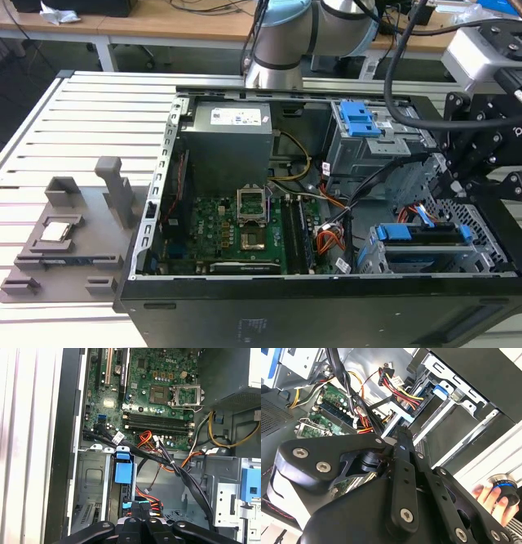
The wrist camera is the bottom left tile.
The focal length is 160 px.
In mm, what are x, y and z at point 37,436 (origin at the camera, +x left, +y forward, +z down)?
(200, 350, -24)

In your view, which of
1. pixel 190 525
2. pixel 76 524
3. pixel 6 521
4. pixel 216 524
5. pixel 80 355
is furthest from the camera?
pixel 6 521

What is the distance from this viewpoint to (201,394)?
0.353 metres

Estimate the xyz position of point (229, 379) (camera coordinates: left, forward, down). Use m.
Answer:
(-0.174, 0.279, -0.120)

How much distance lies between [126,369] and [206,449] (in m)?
0.257

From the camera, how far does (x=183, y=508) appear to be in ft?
1.261

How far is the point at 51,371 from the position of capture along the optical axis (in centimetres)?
35.6

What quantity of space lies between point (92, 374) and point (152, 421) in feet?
0.542

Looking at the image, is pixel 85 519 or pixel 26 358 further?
pixel 26 358

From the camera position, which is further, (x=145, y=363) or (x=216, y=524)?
(x=145, y=363)

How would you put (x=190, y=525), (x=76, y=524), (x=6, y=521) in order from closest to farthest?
(x=190, y=525)
(x=76, y=524)
(x=6, y=521)

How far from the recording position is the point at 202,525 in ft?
1.027

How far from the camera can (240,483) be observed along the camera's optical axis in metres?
0.228

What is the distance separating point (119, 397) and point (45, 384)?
0.578ft

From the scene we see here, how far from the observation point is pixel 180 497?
1.261 feet

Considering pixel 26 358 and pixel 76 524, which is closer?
pixel 76 524

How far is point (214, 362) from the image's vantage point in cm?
32.4

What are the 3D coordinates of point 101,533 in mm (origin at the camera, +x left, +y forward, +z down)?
(17, 99, 53)

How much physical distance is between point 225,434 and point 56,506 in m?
0.393

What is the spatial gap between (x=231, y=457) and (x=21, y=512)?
1.358ft

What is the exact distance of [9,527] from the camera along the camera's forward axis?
13.29 inches

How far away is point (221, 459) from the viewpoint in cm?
26.8

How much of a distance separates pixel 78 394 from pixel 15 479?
268 mm
